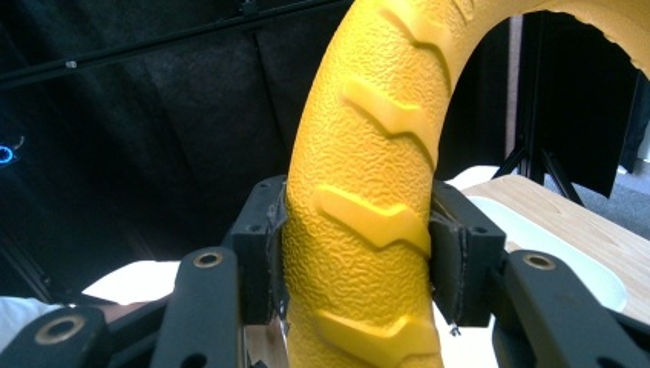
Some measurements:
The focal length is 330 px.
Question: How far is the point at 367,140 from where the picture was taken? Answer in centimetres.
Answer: 7.8 cm

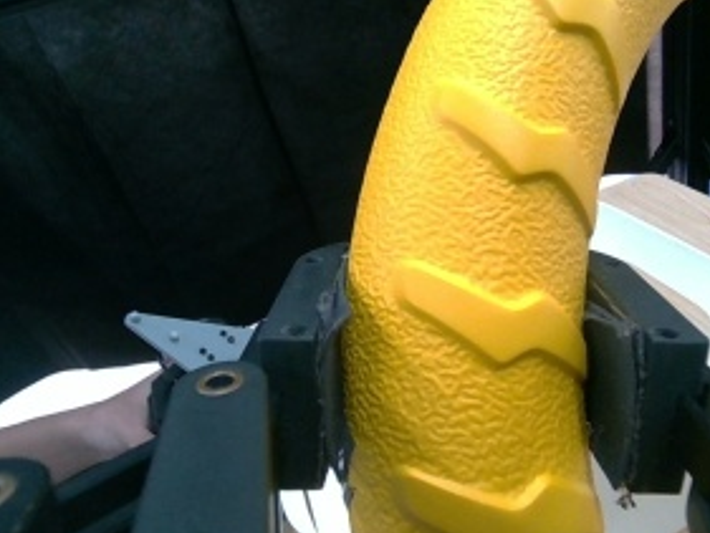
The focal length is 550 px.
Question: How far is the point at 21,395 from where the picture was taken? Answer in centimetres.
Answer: 145.3 cm

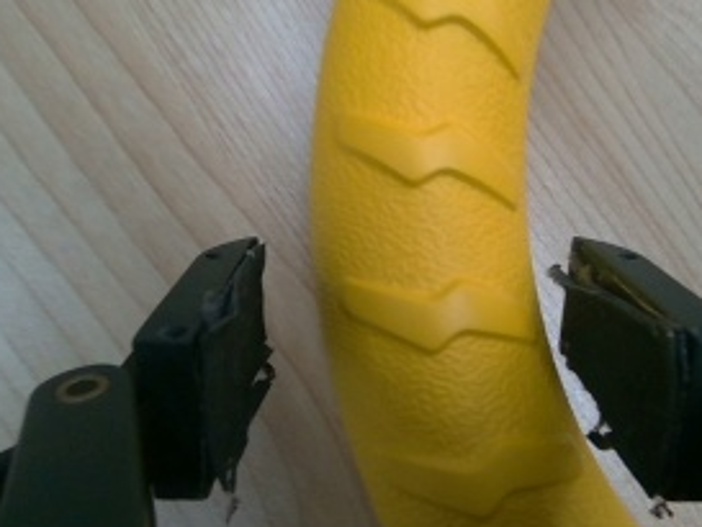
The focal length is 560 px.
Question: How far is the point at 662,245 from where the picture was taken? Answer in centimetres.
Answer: 12.6 cm

